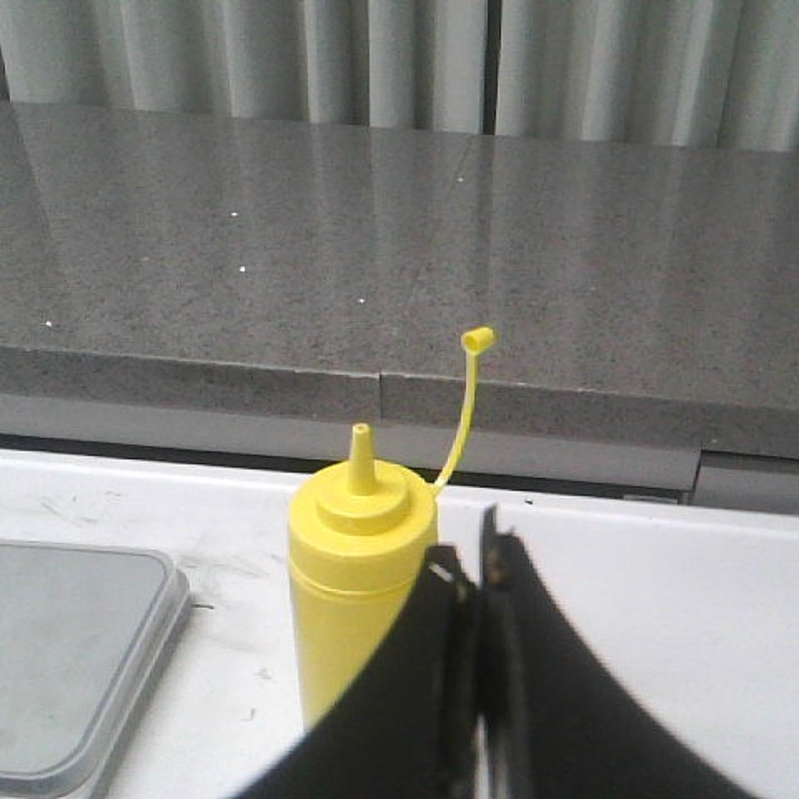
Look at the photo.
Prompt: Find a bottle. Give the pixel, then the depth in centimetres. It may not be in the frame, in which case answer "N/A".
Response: [350, 583], 31.5 cm

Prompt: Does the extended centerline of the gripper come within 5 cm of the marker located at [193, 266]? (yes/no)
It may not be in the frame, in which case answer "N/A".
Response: N/A

